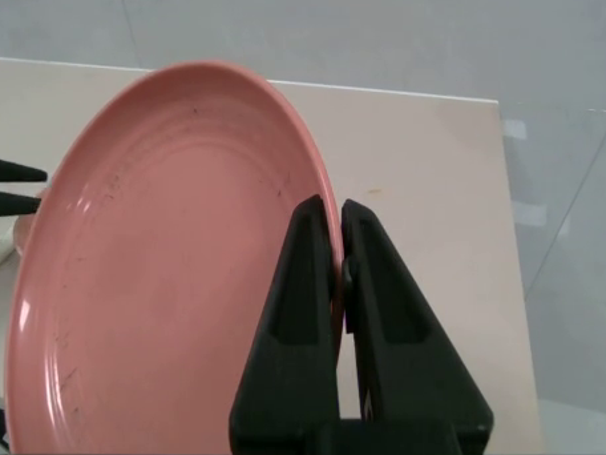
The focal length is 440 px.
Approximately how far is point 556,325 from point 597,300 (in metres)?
0.105

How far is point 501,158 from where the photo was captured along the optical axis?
1.729 feet

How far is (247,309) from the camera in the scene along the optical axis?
0.142 m

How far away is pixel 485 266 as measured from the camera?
0.400m

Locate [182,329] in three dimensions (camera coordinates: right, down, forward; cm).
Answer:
(-4.4, 3.7, 15.7)

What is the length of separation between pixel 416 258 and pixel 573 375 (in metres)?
0.829

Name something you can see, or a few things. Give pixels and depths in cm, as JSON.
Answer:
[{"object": "pink plate", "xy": [169, 252], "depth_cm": 16.6}]

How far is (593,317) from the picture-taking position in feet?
2.781

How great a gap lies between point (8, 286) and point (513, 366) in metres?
0.445

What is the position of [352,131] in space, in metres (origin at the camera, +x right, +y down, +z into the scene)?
(0.066, -0.131, 0.587)

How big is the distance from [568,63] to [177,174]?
0.603 meters

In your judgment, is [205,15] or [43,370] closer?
[43,370]

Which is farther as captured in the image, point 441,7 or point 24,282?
point 441,7

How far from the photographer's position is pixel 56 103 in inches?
28.14

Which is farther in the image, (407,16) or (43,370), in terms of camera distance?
(407,16)

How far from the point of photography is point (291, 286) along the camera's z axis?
0.089 metres

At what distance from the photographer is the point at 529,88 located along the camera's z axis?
0.607 meters

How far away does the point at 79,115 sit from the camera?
0.675 meters
